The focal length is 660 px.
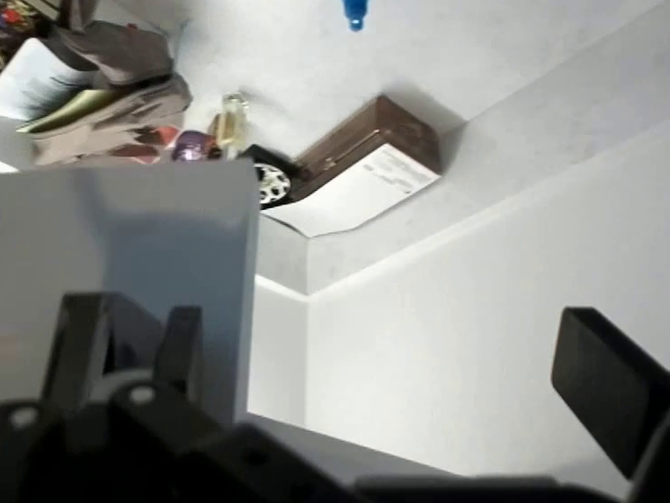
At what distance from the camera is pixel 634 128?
0.77 metres

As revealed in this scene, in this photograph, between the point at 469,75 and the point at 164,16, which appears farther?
the point at 469,75

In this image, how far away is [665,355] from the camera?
0.66m

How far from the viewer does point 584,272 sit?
75.7 cm

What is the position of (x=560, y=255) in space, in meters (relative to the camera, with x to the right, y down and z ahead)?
(0.251, 0.005, 0.784)

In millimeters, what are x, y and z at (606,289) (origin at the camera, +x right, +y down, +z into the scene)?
(280, 40, 731)

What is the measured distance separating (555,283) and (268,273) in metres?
0.43

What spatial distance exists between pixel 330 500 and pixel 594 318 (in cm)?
9.4

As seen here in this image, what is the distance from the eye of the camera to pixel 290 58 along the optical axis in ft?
2.75

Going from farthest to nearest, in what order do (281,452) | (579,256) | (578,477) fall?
(579,256) > (578,477) > (281,452)

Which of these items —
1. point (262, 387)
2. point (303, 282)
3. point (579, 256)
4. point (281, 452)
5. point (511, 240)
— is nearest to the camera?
point (281, 452)

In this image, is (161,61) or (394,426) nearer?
(161,61)

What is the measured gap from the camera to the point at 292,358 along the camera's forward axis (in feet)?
3.31

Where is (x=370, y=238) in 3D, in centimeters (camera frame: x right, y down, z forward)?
(5.2, -1.9, 101.4)

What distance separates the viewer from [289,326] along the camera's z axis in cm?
103.0

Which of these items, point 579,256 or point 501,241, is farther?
point 501,241

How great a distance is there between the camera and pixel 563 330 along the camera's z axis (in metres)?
0.17

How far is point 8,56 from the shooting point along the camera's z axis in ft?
2.49

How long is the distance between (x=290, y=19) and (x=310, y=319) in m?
0.47

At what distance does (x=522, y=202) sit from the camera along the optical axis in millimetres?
846

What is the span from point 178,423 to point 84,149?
734mm

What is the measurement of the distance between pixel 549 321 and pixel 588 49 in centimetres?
33.8

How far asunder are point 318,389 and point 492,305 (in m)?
0.30
